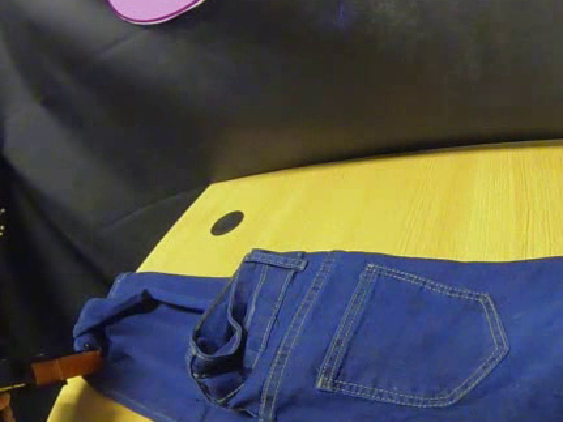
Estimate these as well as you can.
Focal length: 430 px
1. Please determine how far apart the jeans at (417,367) and the point at (444,4) are.
(A) 17.1 inches
(B) 27.7 inches
A
2. How long would a straight line from the point at (261,77) to the waistband at (247,322) be?
(A) 15.4 inches
(B) 26.3 inches
A
3. Looking at this photo, is the waistband at (247,322) or the jeans at (417,367) farther from where the picture was taken?
(A) the jeans
(B) the waistband
B
4. how far away is the point at (315,342) from the camera in this shot
(A) 12.0 inches
(B) 25.0 inches
(C) 5.8 inches
(D) 2.8 inches
A
5. What's the z-distance of the point at (176,136) from the camera?
(A) 5.7 inches
(B) 28.6 inches
(C) 9.7 inches
(D) 16.7 inches
B
6. Tell me how far into the scene the point at (510,183) sits, measured from the camera.
(A) 9.3 inches
(B) 5.0 inches
(C) 33.0 inches
(D) 17.5 inches
D
